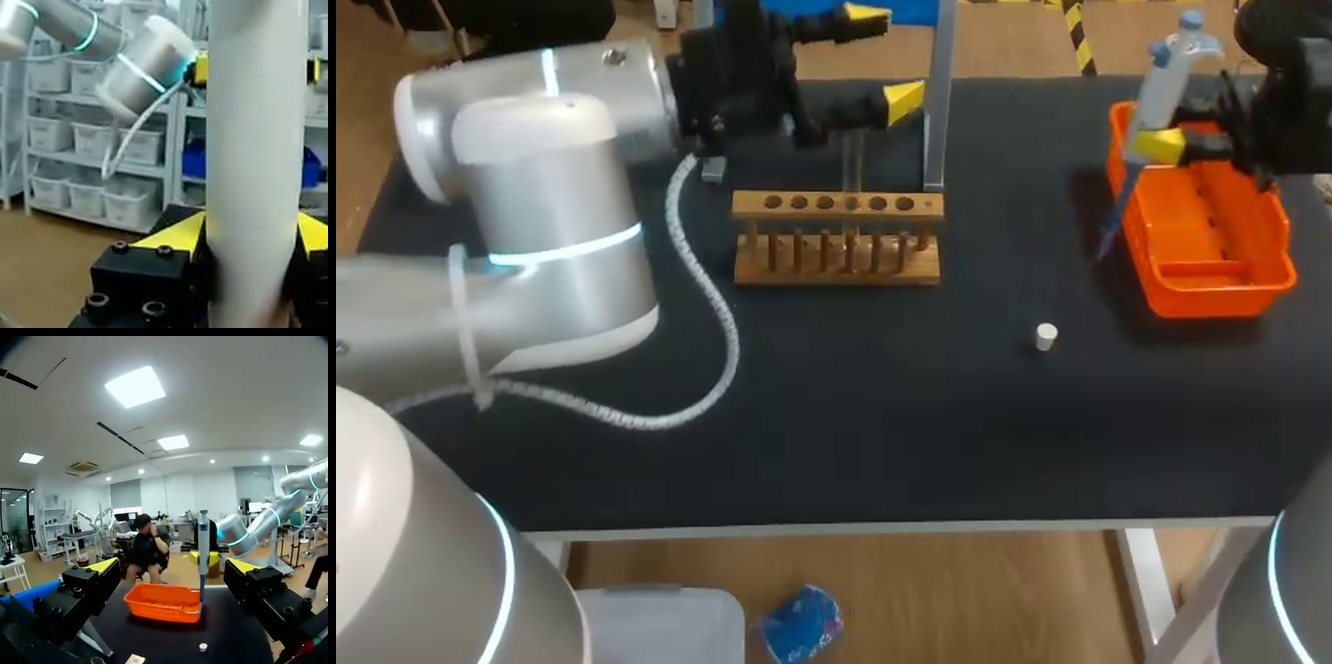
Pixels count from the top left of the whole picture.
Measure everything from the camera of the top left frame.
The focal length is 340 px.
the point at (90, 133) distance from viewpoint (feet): 7.6
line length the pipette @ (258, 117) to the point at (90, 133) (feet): 7.6
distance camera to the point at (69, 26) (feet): 2.2
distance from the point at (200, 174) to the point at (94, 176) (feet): 3.1
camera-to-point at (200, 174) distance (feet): 7.0
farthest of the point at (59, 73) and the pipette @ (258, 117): point at (59, 73)
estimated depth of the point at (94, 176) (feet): 8.7
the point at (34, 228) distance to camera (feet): 7.8
